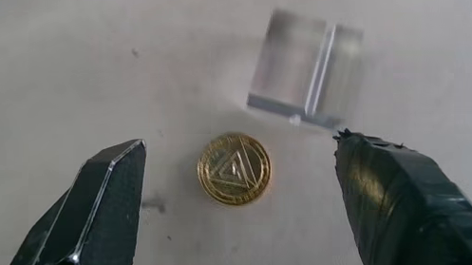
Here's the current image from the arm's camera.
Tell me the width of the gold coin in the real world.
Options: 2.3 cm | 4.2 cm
2.3 cm
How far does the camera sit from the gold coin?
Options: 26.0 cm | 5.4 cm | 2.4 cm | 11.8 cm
11.8 cm
